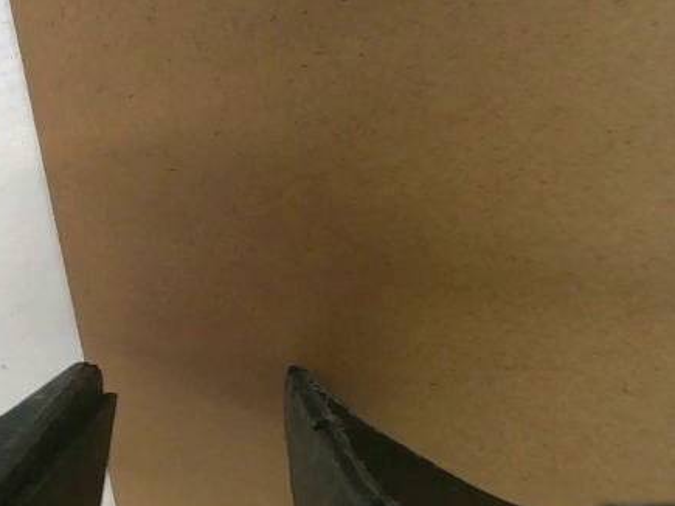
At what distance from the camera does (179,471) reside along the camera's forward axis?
170 millimetres

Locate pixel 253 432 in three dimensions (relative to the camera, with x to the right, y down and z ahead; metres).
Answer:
(-0.021, 0.044, 0.161)

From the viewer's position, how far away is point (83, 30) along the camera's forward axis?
0.134m

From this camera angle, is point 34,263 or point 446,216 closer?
point 446,216

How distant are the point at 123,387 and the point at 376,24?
0.105 metres

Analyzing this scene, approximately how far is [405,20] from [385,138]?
20mm

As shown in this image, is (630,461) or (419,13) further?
(630,461)

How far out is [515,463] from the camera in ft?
0.488

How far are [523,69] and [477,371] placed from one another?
0.193 feet

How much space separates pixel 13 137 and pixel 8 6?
2.8 centimetres

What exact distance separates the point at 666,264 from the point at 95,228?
0.114 m

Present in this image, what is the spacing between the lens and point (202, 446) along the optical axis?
0.165m

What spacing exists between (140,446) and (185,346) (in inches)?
1.40

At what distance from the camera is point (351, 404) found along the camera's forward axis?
15.1 cm

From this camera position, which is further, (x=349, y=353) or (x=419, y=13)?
(x=349, y=353)

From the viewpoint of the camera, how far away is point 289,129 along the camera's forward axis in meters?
0.133

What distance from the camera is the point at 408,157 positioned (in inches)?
5.13

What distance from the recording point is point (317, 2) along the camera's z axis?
12.4cm

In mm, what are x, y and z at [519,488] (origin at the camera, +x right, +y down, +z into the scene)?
(38, 51, 150)

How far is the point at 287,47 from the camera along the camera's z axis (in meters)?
0.128

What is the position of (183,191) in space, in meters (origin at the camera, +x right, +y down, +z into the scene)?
(-0.033, -0.013, 0.142)
